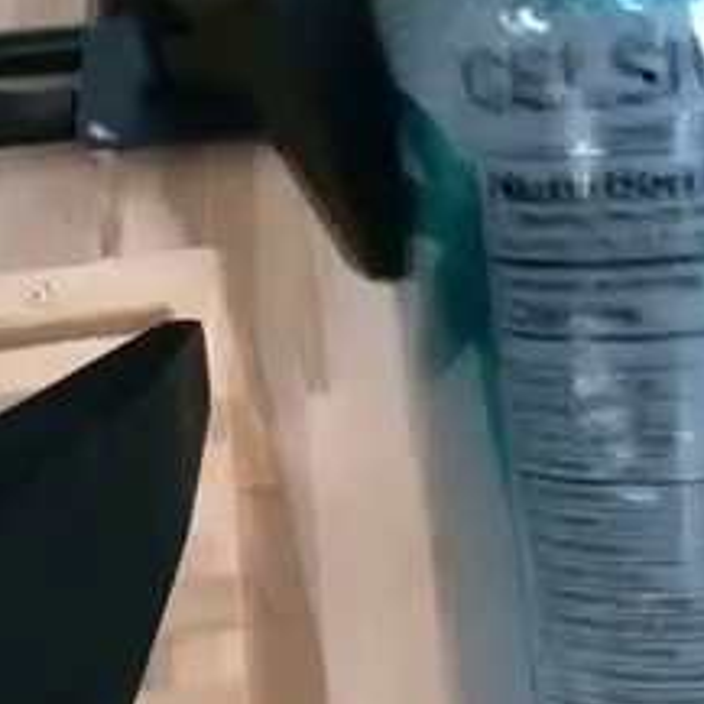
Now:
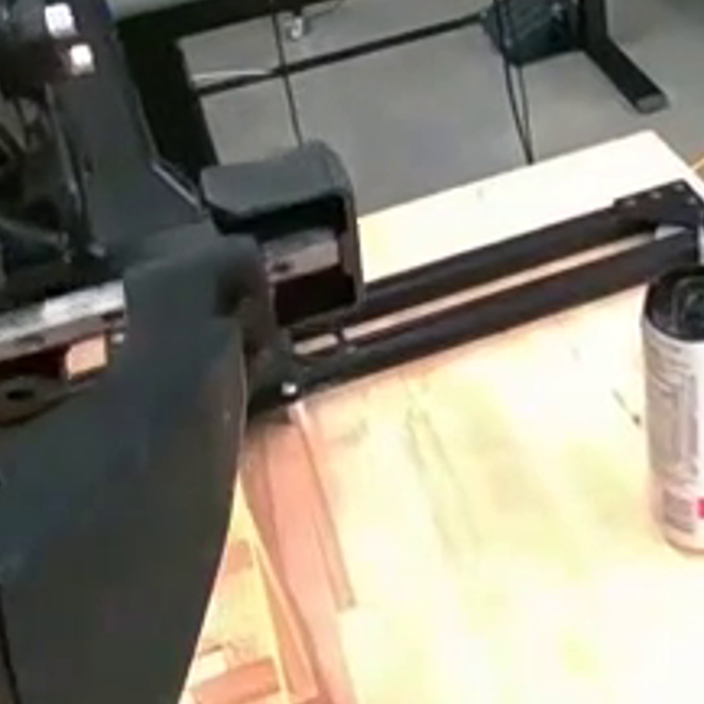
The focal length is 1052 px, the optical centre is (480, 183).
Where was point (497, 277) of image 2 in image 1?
hidden
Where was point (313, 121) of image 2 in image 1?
out of view
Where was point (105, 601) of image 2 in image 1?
on the gripper
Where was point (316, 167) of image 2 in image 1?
moved
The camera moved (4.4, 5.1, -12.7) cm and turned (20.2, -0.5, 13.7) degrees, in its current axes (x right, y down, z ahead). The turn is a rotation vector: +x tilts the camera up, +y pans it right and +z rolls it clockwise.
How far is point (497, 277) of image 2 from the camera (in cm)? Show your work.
Same point in image 1: hidden, so can't triangulate
Depth ~ 76.9 cm
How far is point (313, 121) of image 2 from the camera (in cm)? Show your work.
Same point in image 1: out of view, so can't triangulate
Depth ~ 269.2 cm
